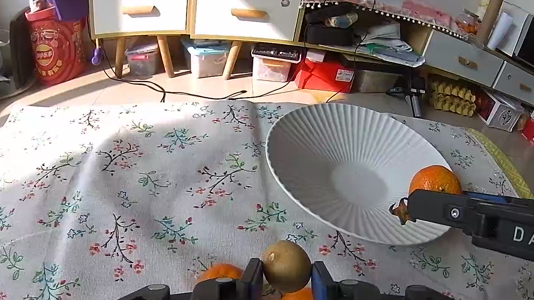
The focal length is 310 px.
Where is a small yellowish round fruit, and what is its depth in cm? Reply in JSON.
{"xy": [287, 265], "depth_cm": 14.3}
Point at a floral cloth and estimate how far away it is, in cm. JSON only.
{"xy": [86, 205], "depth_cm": 24.7}
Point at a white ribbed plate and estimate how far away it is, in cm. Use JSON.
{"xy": [344, 162], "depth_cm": 35.0}
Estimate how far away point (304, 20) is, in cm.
98.5
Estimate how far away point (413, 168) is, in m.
0.342
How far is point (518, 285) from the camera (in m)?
0.261
